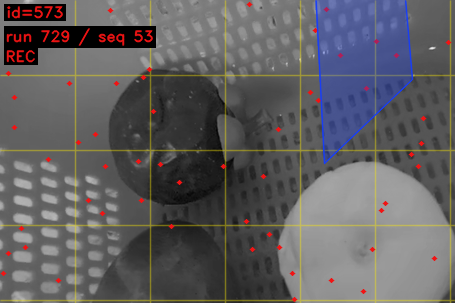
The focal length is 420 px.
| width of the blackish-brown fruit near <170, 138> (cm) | 4.8 |
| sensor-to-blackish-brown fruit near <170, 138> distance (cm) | 17.7 |
